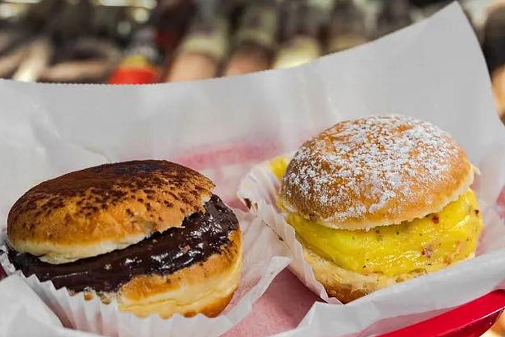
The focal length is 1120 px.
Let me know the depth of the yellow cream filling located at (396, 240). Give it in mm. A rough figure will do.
465 mm
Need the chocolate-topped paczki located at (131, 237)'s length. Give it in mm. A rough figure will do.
90 mm
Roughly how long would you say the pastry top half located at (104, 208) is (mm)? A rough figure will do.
81 mm
